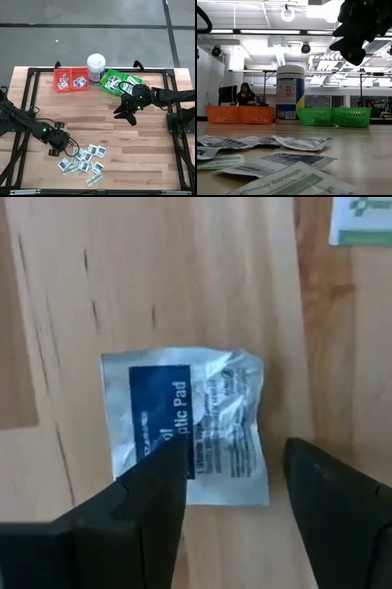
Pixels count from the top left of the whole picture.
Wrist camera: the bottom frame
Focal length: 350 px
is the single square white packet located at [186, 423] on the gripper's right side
No

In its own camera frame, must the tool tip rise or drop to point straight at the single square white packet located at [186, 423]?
up

